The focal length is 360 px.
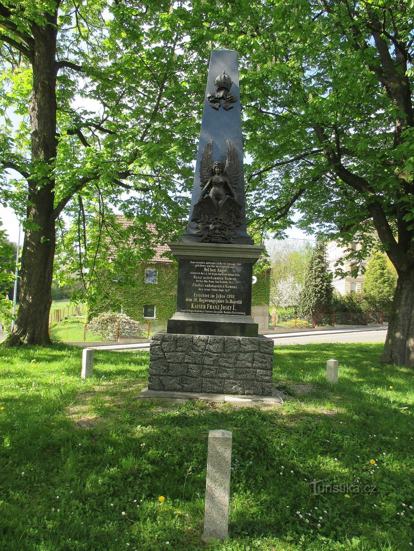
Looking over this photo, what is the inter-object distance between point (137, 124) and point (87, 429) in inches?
363

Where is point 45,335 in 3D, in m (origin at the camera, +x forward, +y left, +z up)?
(10.37, 4.64, -1.74)

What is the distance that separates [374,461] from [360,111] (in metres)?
8.52

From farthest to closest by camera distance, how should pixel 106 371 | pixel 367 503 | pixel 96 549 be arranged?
pixel 106 371 > pixel 367 503 > pixel 96 549

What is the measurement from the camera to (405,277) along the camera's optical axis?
9.90 meters

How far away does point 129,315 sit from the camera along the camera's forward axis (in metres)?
24.4

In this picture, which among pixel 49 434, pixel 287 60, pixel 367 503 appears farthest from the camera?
pixel 287 60

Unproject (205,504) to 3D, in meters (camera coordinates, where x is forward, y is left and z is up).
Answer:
(2.66, 0.01, -1.69)

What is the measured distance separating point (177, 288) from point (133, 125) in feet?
22.7

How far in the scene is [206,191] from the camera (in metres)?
6.32

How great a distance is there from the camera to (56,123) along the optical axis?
1145 cm

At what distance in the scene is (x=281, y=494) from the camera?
3.20m

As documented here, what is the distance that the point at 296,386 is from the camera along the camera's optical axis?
6633 mm

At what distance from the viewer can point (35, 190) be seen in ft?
33.8

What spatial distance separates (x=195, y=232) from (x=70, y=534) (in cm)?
459

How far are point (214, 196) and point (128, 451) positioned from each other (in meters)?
4.18

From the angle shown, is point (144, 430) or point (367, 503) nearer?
point (367, 503)

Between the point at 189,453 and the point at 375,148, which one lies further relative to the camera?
the point at 375,148

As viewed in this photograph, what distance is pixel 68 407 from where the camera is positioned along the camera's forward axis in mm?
4891

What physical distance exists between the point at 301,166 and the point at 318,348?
711 centimetres

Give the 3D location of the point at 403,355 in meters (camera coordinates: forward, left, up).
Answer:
(9.66, -5.25, -2.16)

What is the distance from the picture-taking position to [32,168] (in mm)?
9328

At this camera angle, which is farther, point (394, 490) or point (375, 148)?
point (375, 148)
